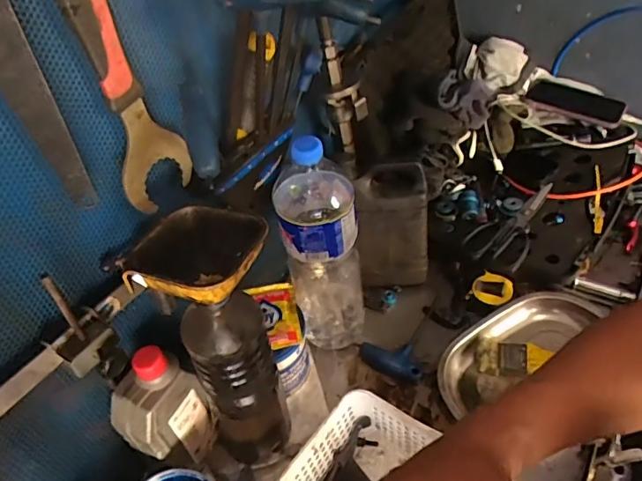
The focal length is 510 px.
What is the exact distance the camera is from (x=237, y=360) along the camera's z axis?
0.449m

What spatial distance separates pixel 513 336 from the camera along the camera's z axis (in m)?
0.657

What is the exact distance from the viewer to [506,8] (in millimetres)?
855

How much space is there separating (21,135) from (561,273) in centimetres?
60.2

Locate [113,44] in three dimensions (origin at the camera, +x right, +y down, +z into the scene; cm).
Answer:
(-15.8, -14.9, 38.7)

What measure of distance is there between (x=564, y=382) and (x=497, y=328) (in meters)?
0.321

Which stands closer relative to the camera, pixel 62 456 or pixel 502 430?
pixel 502 430

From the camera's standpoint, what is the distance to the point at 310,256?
54.7 cm

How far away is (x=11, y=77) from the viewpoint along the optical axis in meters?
0.333

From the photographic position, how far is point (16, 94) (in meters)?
0.341

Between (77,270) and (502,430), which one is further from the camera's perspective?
(77,270)

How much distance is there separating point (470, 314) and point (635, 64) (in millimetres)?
477

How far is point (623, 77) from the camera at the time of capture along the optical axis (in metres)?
0.806

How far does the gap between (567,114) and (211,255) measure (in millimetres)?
695

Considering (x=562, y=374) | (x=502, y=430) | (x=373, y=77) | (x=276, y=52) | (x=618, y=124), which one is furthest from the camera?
(x=618, y=124)

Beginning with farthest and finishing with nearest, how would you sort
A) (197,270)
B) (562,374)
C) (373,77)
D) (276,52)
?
(373,77) > (276,52) > (197,270) > (562,374)

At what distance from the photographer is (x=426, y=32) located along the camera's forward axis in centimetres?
82.9

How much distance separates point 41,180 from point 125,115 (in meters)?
0.082

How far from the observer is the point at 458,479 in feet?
0.901

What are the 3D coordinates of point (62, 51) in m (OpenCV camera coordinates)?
(-0.194, -0.142, 0.382)

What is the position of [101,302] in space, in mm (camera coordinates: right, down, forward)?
(-194, 55, 453)

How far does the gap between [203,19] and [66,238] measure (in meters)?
0.227

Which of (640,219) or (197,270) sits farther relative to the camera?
(640,219)
